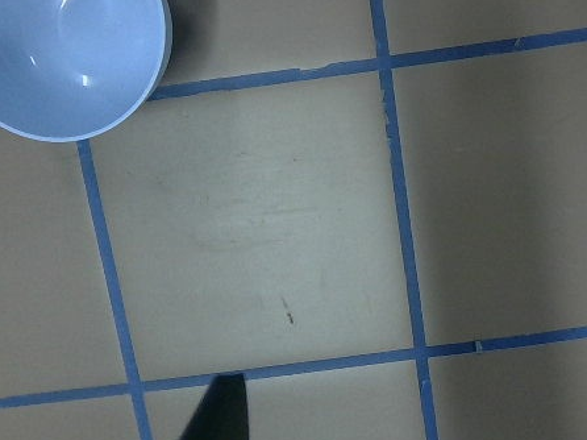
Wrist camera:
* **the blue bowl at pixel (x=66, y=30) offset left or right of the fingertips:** Left 24.3 centimeters.
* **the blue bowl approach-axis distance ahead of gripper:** 30.0 centimeters.
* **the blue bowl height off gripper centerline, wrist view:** Up 12.5 centimeters.
